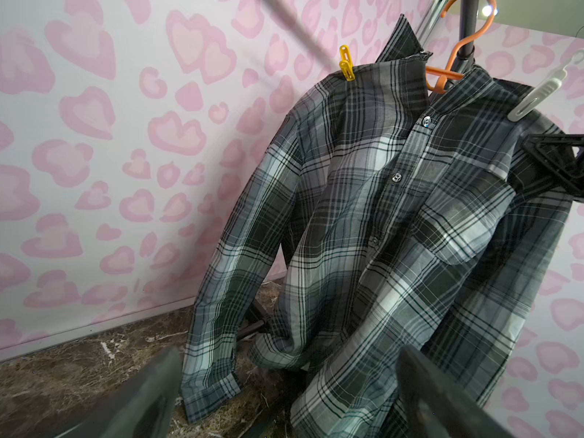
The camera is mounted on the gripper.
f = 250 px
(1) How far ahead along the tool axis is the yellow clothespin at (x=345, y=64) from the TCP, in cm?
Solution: Projected onto the approach axis, the distance from the fingertips to the yellow clothespin at (x=345, y=64) comes to 33.0 cm.
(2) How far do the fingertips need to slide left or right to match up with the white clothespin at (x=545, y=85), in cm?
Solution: Centering the tool tip on the white clothespin at (x=545, y=85) calls for a sideways translation of 27.8 cm right.
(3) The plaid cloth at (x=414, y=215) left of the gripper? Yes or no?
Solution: no
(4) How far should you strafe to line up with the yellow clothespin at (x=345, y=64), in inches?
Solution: Laterally, the yellow clothespin at (x=345, y=64) lies away from the gripper tips by 3.2 in right.
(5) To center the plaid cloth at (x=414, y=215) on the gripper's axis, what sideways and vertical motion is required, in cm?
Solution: The in-plane displacement from the gripper axis to the plaid cloth at (x=414, y=215) amounts to 15.8 cm right and 4.7 cm down.
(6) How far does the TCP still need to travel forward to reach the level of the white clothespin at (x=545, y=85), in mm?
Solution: Ignoring sideways offset, the white clothespin at (x=545, y=85) is ahead of the fingertips along the gripper's axis by 233 mm.
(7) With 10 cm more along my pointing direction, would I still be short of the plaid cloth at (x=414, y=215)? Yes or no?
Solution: yes
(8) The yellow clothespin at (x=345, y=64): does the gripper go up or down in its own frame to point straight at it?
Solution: For pointing at the yellow clothespin at (x=345, y=64), the required vertical shift in the gripper's frame is up.
